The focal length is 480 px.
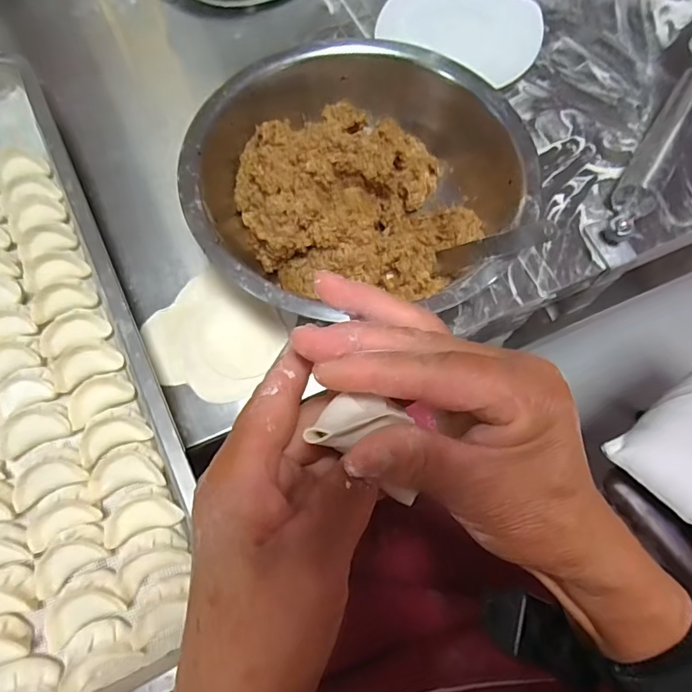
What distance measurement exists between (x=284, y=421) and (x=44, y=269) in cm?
34.2

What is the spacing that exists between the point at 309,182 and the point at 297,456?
240 mm

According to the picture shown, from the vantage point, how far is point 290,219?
0.379 m

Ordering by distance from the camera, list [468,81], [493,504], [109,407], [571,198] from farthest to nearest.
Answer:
1. [571,198]
2. [468,81]
3. [109,407]
4. [493,504]

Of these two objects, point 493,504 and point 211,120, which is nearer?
point 493,504

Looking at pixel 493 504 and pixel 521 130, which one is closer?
pixel 493 504

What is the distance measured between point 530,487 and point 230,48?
1.975ft

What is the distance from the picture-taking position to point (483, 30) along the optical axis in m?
0.545

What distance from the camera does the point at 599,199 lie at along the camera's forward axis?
48.6cm

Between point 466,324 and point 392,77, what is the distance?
0.242 m

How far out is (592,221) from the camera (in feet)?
1.559

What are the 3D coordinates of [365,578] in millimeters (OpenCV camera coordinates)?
(15, 185, 385)

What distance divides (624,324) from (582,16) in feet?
2.572

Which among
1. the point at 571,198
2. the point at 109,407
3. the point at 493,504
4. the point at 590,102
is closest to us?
the point at 493,504

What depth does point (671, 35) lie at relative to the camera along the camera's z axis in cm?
58.6

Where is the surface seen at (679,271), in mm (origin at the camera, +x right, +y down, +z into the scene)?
(754, -169, 1096)

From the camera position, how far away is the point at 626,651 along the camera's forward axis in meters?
0.217

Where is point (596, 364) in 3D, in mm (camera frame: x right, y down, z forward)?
(639, 48, 1235)

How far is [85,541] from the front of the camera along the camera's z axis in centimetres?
33.7

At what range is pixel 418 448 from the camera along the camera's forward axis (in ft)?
0.594

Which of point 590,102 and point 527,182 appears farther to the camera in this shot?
point 590,102

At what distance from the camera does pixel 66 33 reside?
22.35 inches

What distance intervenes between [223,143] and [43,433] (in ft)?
0.932
